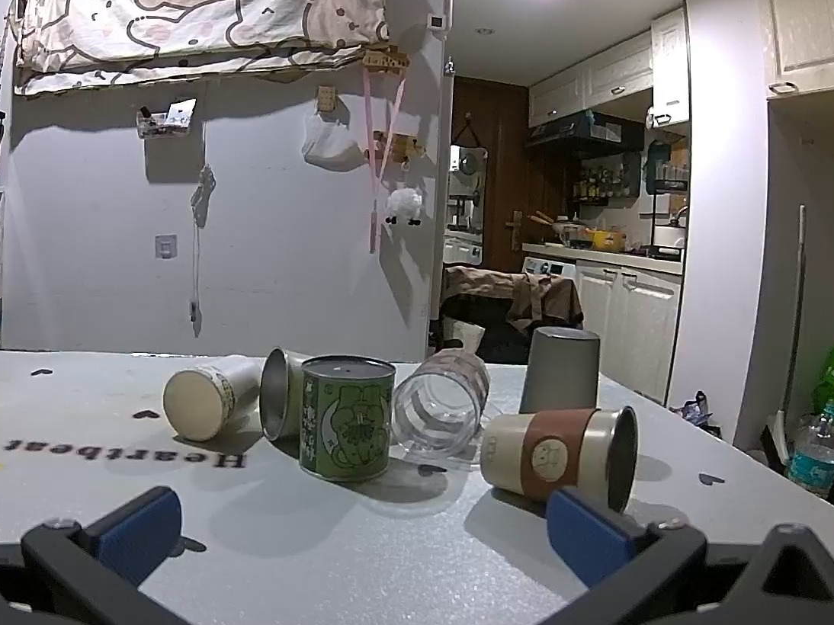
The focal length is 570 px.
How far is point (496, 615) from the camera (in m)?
0.268
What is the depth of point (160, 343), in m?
1.353
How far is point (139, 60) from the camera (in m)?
1.157
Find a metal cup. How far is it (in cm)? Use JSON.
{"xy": [281, 402], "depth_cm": 50.8}
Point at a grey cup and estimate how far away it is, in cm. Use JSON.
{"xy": [563, 369], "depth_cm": 45.2}
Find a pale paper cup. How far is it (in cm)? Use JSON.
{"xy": [209, 402], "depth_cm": 46.5}
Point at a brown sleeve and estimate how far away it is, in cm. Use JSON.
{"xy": [559, 451], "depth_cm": 35.9}
